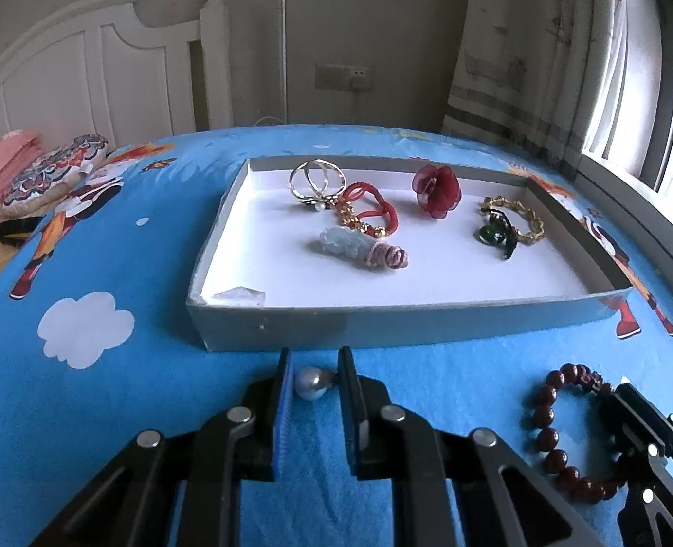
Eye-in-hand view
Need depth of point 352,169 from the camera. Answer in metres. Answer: 0.253
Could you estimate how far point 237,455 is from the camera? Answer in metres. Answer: 0.060
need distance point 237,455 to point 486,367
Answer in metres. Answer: 0.126
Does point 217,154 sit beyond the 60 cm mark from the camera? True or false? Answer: False
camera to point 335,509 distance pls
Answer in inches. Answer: 3.3
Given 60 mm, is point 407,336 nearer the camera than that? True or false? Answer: False
